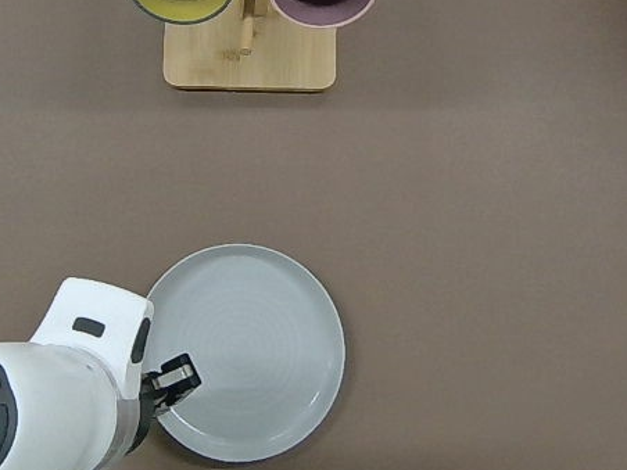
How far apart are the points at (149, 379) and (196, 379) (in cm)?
4.3
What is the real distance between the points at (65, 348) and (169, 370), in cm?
14.5
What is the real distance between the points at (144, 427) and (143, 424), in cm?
0.9
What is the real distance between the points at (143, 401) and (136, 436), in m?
0.024
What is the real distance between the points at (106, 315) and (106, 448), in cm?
8.8
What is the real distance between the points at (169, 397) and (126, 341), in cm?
16.0
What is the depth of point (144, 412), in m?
0.683
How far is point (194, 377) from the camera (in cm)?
74.3
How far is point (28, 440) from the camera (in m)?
0.497
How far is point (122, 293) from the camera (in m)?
0.650
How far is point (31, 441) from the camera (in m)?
0.498
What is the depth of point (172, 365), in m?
0.755
